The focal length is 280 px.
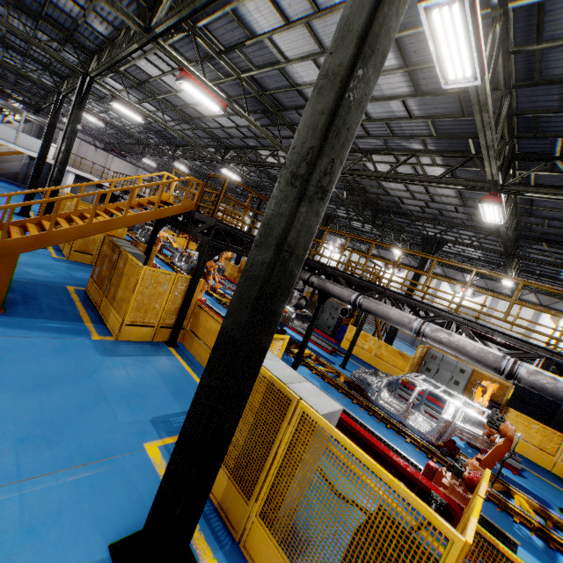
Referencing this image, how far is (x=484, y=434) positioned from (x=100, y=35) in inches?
717

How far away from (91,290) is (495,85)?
43.0ft

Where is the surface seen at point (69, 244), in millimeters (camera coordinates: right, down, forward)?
(-10241, -1760, 13570)

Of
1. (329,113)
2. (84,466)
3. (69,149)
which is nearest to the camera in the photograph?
(329,113)

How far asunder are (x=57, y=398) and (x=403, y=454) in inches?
307

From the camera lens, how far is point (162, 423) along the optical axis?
552cm

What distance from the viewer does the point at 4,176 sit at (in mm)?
33031

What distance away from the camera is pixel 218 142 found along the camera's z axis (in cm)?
1852

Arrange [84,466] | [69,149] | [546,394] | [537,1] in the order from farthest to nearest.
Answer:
[69,149], [546,394], [537,1], [84,466]

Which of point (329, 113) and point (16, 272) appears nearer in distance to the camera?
point (329, 113)

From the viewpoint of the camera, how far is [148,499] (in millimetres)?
4020

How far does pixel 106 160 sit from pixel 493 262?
46527 millimetres

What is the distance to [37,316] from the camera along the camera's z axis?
7504 mm

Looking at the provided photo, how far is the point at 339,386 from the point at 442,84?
31.0 ft

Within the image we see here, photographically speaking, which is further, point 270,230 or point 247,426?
point 247,426

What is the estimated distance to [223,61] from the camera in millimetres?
9180

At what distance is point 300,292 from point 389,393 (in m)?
5.25

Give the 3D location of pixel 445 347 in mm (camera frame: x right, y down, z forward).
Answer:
(4130, 1672, 7086)

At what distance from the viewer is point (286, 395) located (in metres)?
4.07

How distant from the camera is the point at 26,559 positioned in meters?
2.94

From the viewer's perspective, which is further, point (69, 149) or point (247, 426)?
point (69, 149)

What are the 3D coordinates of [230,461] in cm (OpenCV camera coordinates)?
(-81, 289, 452)

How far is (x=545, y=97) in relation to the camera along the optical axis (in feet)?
19.9
